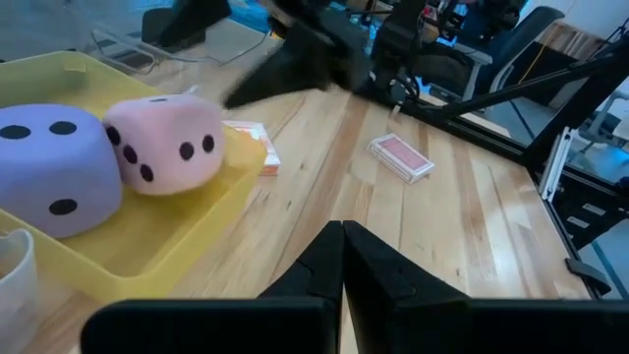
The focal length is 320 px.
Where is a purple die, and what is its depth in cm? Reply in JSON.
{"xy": [54, 168], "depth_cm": 21.5}
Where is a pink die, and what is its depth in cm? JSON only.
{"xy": [165, 145], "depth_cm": 25.8}
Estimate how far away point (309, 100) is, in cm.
58.8
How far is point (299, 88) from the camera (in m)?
0.235
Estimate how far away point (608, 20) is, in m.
3.243
